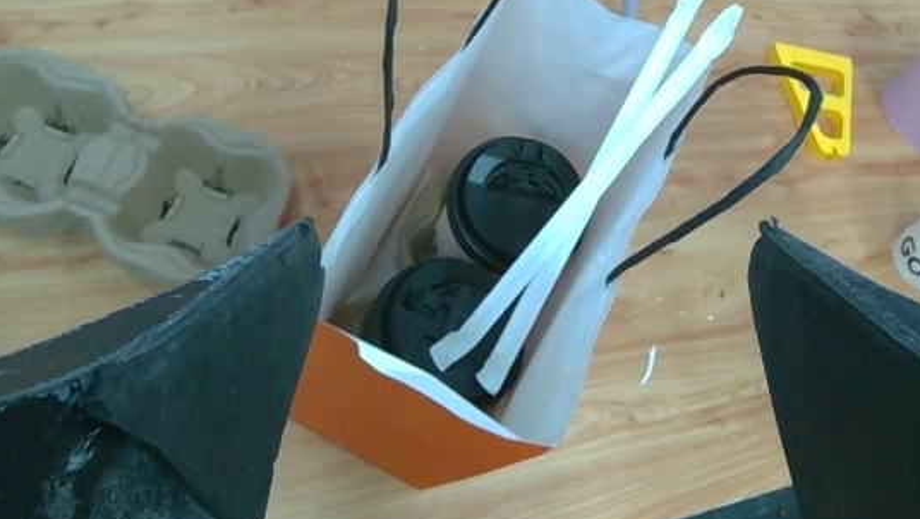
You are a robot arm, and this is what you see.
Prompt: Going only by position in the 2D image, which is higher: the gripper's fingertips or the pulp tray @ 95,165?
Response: In the 2D image, the pulp tray @ 95,165 appears higher than the gripper's fingertips.

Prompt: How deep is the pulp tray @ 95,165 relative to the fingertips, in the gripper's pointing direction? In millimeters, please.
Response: 193 mm in the pointing direction.

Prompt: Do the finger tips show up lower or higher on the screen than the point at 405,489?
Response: The finger tips are higher in the camera image.

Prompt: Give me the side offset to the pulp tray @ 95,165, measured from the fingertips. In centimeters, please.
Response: Around 27.0 cm left.

